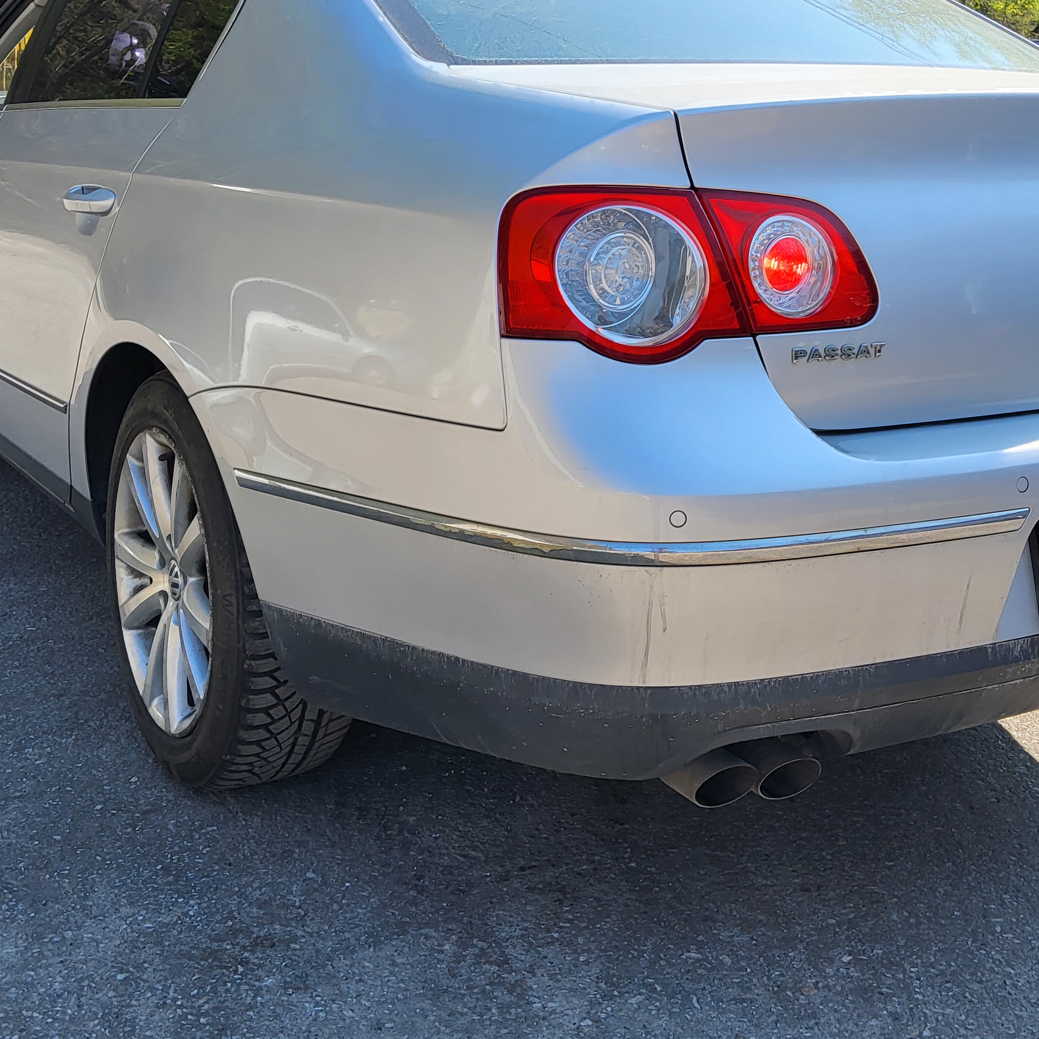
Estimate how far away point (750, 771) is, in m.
1.659
